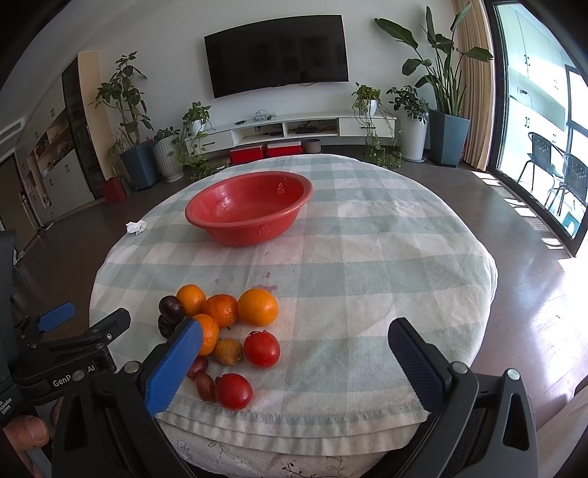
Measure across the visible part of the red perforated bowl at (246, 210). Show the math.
Real size ≈ 16.8 cm
Opposite edges: (191, 223), (312, 193)
Size in pixels = √((312 - 191)² + (223 - 193)²) = 125 px
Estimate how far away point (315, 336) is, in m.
0.207
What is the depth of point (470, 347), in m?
0.160
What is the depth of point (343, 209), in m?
0.375
